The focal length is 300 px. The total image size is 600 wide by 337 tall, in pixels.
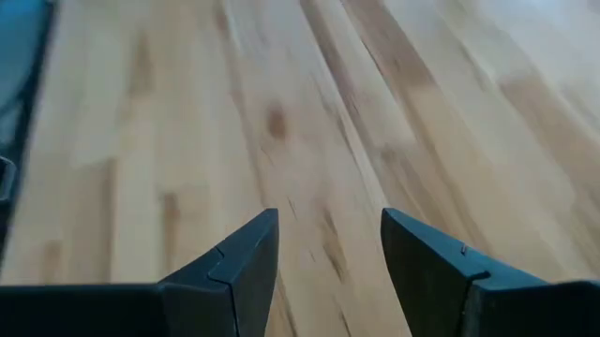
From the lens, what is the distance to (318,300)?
21.1 cm

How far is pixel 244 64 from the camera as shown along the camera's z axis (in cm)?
32.2

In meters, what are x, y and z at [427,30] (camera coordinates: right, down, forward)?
(0.126, -0.144, 0.311)

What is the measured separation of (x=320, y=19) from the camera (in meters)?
0.34

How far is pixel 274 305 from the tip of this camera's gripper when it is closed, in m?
0.13

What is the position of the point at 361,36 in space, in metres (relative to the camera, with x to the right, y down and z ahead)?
(0.059, -0.141, 0.319)

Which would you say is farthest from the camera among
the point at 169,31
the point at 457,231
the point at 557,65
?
the point at 169,31

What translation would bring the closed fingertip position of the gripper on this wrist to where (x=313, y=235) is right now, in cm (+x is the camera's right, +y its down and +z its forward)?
(-0.4, 3.1, 12.2)

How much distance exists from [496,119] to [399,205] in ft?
0.38

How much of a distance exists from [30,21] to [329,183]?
0.48 meters

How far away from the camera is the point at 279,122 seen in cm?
28.2

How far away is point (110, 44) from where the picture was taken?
0.37 m

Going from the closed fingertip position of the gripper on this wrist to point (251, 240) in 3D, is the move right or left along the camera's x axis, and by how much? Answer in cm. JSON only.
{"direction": "left", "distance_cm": 2.4}

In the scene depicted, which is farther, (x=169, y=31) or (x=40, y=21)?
(x=40, y=21)

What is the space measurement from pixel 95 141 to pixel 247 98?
0.16m

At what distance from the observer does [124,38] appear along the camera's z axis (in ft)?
1.21

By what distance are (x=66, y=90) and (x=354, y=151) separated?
330mm

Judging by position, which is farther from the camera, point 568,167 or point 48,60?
point 48,60

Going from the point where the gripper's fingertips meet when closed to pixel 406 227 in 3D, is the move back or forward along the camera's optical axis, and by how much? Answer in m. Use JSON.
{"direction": "back", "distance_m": 0.022}

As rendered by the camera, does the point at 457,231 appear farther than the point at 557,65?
No

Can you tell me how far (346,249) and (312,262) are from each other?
0.03 m

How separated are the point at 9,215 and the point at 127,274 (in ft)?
0.46

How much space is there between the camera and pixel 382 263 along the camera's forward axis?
0.712ft

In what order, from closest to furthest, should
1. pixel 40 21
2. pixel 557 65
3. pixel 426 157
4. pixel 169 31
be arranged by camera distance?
pixel 426 157
pixel 557 65
pixel 169 31
pixel 40 21

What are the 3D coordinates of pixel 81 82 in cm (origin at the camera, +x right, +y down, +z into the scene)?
(-25.5, -9.9, 34.2)

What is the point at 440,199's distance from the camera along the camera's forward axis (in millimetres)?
233

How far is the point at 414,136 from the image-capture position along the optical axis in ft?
0.85
